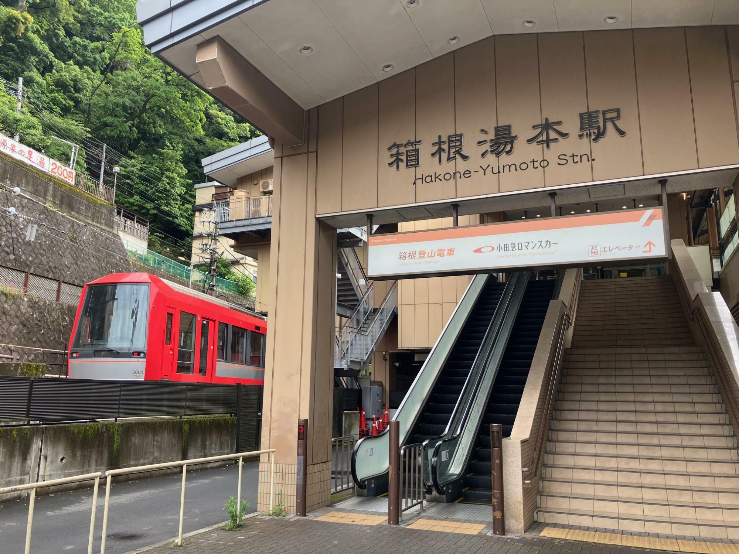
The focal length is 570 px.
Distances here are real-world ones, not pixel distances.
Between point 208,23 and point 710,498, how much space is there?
8.41 meters

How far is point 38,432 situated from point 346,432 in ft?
33.1

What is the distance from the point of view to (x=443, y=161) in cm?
759

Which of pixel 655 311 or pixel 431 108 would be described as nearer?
pixel 431 108

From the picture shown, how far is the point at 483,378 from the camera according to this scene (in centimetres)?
1020

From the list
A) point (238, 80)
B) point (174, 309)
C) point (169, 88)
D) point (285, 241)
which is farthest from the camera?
point (169, 88)

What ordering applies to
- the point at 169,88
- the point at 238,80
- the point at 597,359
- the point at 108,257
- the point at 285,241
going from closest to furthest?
the point at 238,80 → the point at 285,241 → the point at 597,359 → the point at 108,257 → the point at 169,88

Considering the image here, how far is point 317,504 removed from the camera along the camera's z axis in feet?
26.1

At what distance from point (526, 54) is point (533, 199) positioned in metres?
1.88

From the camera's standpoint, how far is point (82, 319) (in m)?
13.2

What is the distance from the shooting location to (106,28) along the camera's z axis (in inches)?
1558

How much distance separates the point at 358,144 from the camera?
8.15 m

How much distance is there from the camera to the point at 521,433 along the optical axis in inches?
285

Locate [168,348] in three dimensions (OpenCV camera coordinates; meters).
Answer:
(-4.68, 1.65, 13.25)

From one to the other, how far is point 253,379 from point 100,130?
2479 centimetres

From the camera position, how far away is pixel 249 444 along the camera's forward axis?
14.2m

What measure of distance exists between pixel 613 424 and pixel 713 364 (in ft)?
7.12

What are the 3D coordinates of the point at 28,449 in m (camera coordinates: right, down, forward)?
(-4.91, 2.48, 8.20)

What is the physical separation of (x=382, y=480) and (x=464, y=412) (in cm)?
170

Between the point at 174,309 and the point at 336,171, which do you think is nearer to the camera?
the point at 336,171

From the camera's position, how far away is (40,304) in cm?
1753

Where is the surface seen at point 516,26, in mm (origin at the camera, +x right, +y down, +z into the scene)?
(1877, -3201, 7262)

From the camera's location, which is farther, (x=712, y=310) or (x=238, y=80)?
(x=712, y=310)
